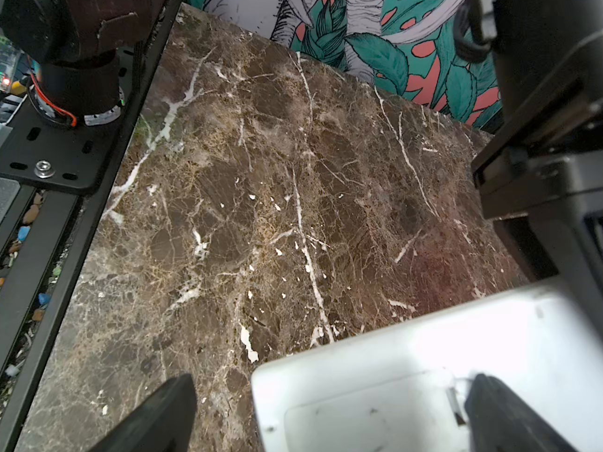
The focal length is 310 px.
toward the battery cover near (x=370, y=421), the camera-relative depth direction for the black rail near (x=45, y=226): closer
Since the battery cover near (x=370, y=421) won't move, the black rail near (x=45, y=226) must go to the right in the image to meet it.
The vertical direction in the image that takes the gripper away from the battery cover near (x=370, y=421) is up.
